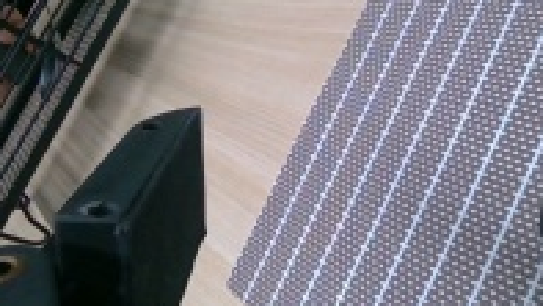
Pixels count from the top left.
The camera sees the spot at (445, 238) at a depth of 15.4 centimetres.
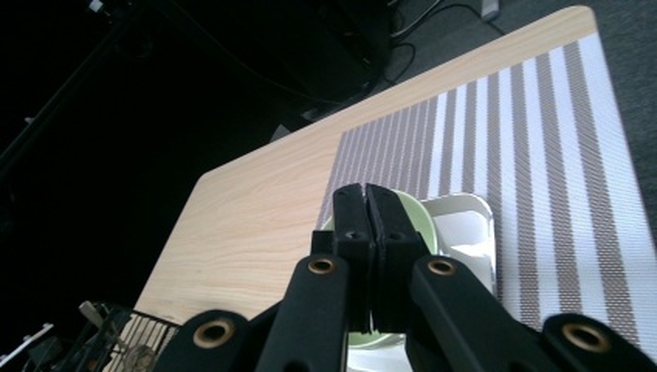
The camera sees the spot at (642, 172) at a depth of 78.9 centimetres.
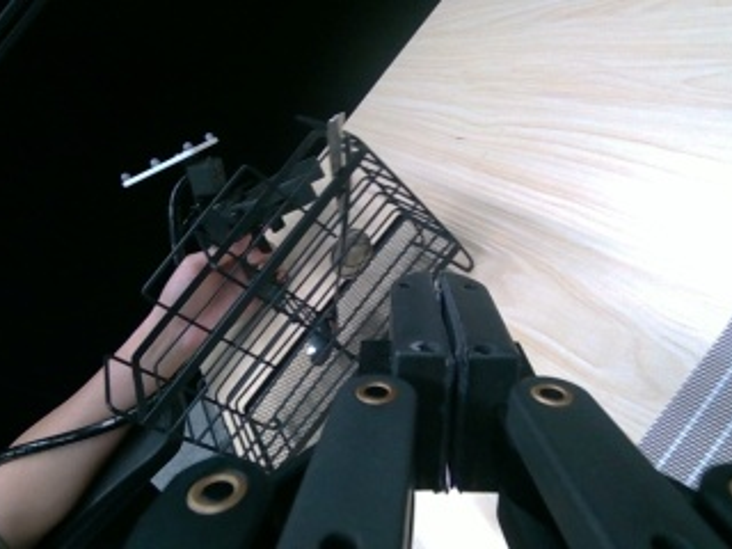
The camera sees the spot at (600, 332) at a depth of 26.8 centimetres.
